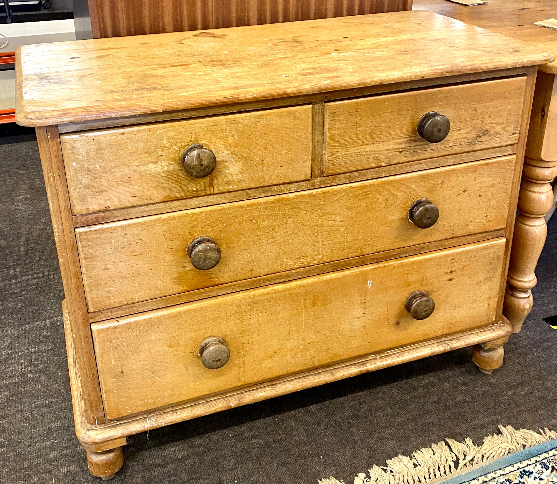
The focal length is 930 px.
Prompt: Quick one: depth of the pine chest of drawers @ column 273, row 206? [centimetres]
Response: 185.8 centimetres

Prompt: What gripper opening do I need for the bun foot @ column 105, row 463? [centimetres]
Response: 7.6 centimetres

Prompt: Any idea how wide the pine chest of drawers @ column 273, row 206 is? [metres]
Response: 0.999 metres

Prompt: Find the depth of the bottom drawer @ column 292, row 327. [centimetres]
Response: 198.7 centimetres

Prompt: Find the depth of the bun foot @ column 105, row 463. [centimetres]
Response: 195.9 centimetres

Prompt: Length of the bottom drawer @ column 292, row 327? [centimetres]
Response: 88.7 centimetres

